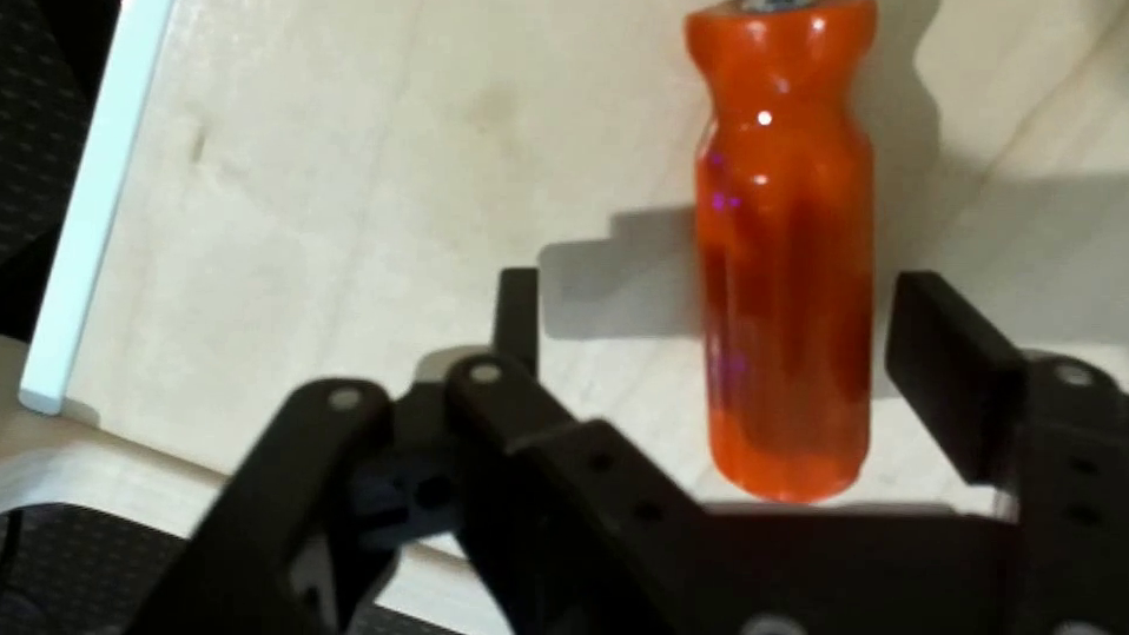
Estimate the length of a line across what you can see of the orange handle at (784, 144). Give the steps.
Physical size ≈ 2.6 cm
Opposite edges: (702, 144), (869, 145)
Size in pixels = √((869 − 702)² + (145 − 144)²) = 167 px
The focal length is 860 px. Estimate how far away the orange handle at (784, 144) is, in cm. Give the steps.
Distance = focal length × physical size / size in pixels = 860 × 2.6 / 167 = 13.4 cm
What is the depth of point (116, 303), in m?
0.170
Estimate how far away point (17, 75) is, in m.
0.871
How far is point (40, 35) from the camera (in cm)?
85.4
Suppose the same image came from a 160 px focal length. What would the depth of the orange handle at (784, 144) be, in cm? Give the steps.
Distance = focal length × physical size / size in pixels = 160 × 2.6 / 167 = 2.5 cm
